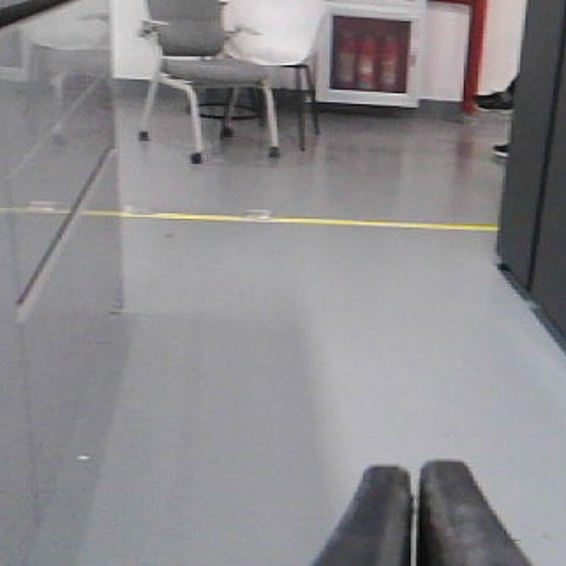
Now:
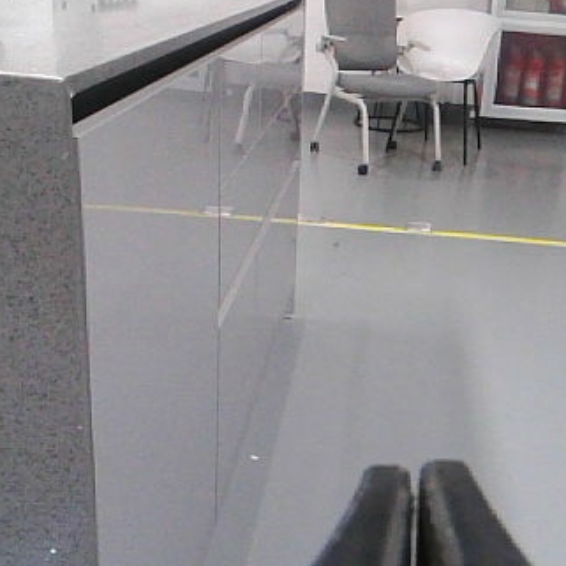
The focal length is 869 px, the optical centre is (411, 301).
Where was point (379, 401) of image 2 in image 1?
[216, 391]
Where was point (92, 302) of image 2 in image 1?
out of view
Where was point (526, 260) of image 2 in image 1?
[364, 242]
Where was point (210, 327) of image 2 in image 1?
[11, 325]
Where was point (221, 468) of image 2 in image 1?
[39, 472]
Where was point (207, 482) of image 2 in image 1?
[20, 487]
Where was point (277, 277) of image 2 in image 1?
[98, 272]
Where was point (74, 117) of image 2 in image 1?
out of view
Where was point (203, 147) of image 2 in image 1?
out of view
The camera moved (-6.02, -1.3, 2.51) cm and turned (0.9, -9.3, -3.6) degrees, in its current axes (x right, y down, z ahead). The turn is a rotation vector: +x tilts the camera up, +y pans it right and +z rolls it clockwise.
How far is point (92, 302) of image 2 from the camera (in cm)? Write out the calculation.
Match in image 1: out of view, so can't triangulate
Depth: about 70.1 cm
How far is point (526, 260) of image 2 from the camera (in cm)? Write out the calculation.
Match in image 1: (364, 242)
Lens distortion: small
Without the rotation = (364, 242) rotated by (-0.9, 9.3, 3.6) degrees = (509, 257)
Disparity in x = 509 - 526 = -17 px
Pixels from centre = 509 - 411 = 98 px
Depth = (focal length * move right - pixels from centre * move ahead) / disparity = (869 * (-6.02) - 98 * 2.51) / (-17) = (-5231.38 - 245.98) / (-17) = -5477.36 / (-17) = 322.2 cm
